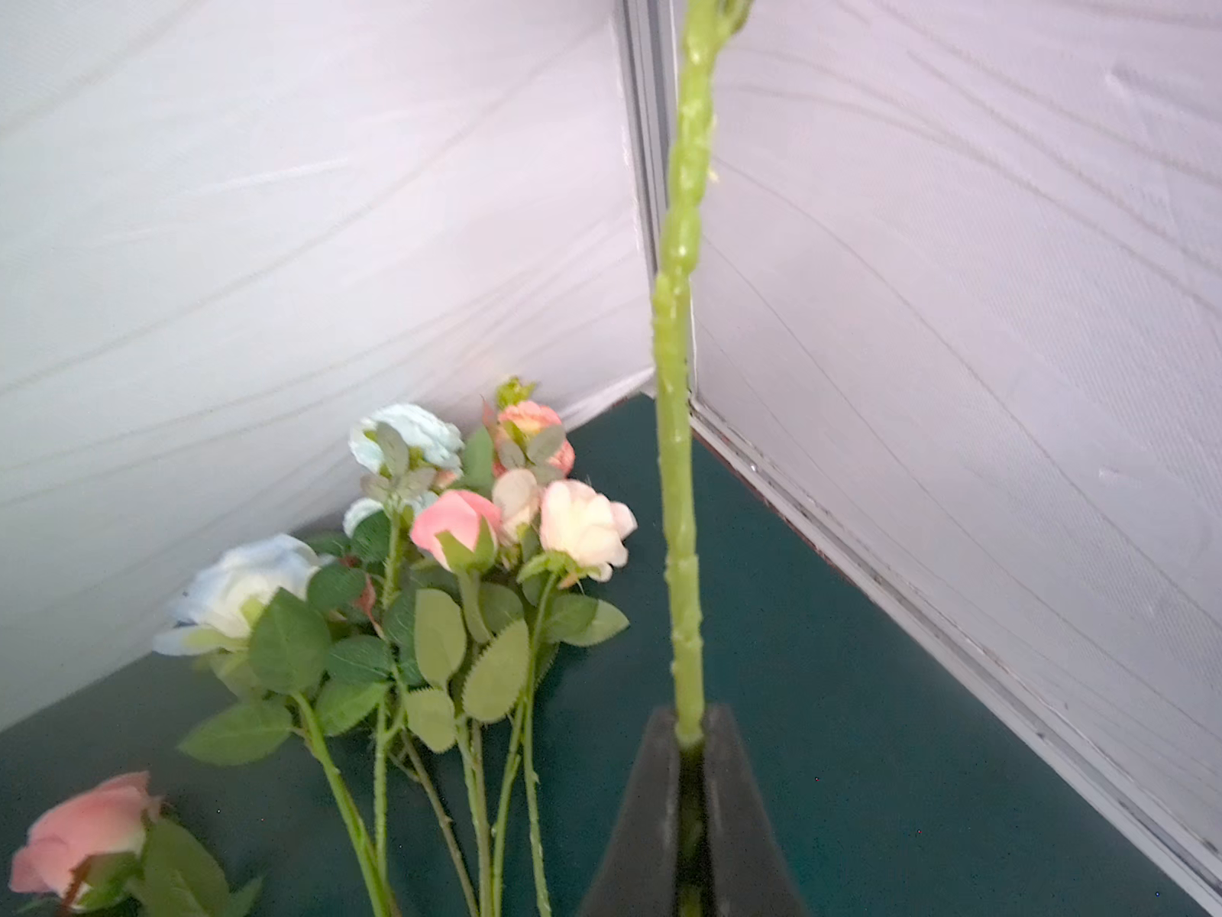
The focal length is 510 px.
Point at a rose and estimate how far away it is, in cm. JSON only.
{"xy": [230, 594], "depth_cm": 32.1}
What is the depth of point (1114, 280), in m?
0.23
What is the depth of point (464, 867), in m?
0.29
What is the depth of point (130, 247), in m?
0.30
